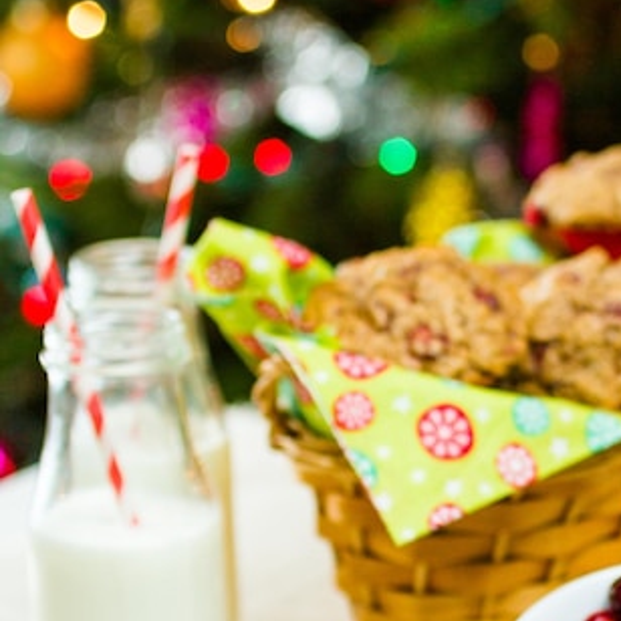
Input: Jaw opening for the red and white striped straw near (69, 329) (centimetres)? Just the number.
Output: 0.5
Input: Find the real distance, not the image one, between the red and white striped straw near (69, 329) and the glass milk bottle near (123, 553). Give it in centimetres. Just the number.
Output: 7.1
